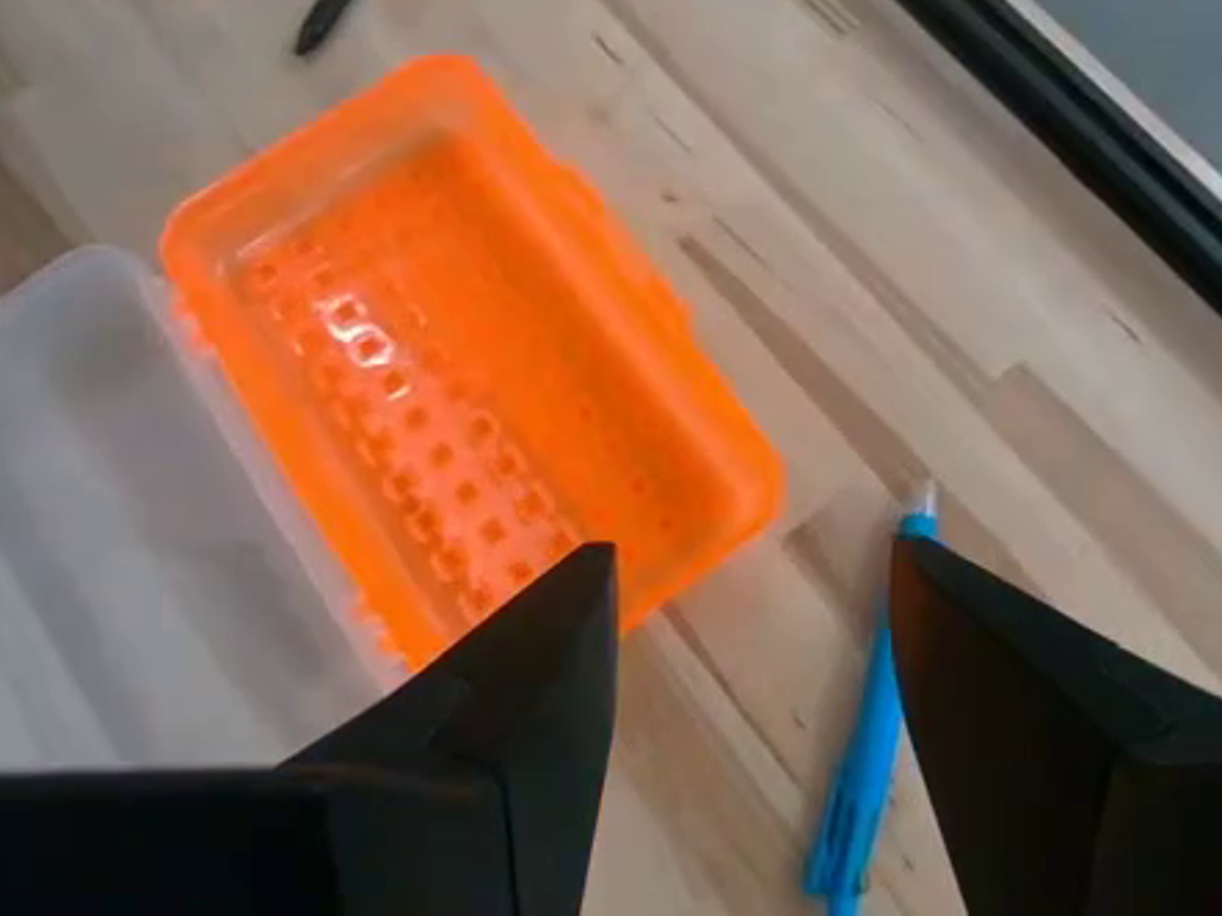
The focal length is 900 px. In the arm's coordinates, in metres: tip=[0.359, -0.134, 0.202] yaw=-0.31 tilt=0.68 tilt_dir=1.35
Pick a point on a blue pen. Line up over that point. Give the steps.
Blue pen: at (867, 749)
Going straight down, the gripper lands at: (737, 660)
Offset right in the image ≈ 0.040 m
Offset up in the image ≈ -0.028 m
Image right, in the arm's axes = (cos(yaw), sin(yaw)) = (cos(-0.31), sin(-0.31)) = (0.952, -0.305)
Image up, in the arm's axes = (-sin(yaw), cos(yaw)) = (0.305, 0.952)
Move = offset right × image right + offset up × image up = 0.040 × (0.952, -0.305) + (-0.028) × (0.305, 0.952) = (0.030, -0.039) m
Target = tip + move = (0.359, -0.134) + (0.030, -0.039) = (0.389, -0.173) m
Distance to move = √(0.030² + (-0.039)²) = 0.049 m
Lined up before moving (within 0.02 m)? 0.049 ≥ 0.02, so no
